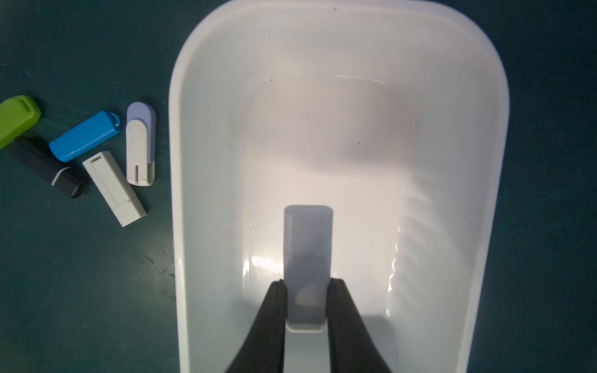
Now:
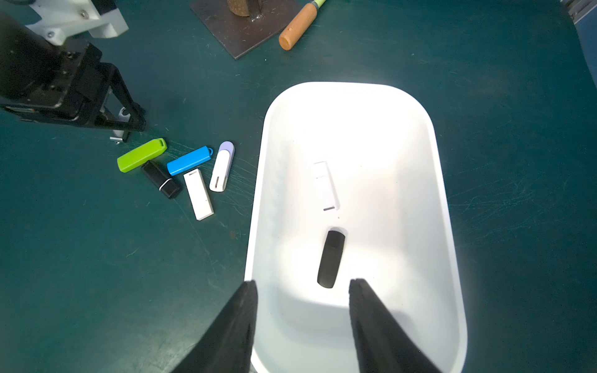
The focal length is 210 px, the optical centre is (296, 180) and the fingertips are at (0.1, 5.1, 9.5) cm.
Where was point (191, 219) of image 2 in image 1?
[115, 226]
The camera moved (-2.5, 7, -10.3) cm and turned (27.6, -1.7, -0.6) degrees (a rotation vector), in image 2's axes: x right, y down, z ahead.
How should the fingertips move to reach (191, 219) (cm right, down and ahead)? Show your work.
Same point in image 1: (115, 226)
Lens distortion: small
With the camera's turn undone = (115, 226) rotated by (-27.6, 1.7, 0.6) degrees = (79, 350)
Disparity in y = 350 − 219 = 131 px
Pixels from centre = 350 − 180 = 170 px
Depth = (focal length × move down − pixels from centre × move ahead) ÷ disparity = (210 × 7 − 170 × (-10.3)) ÷ 131 = (1470 − (-1751)) ÷ 131 = 3221 ÷ 131 = 24.6 cm
Right of the camera ≈ -12.4 cm
Down from the camera ≈ 4.3 cm
Offset = (right, down, depth) − fingertips = (-12.4, 4.3, 24.6) − (0.1, 5.1, 9.5) = (-12.5, -0.8, 15.1) cm
Would the fingertips close on that exact spot? no
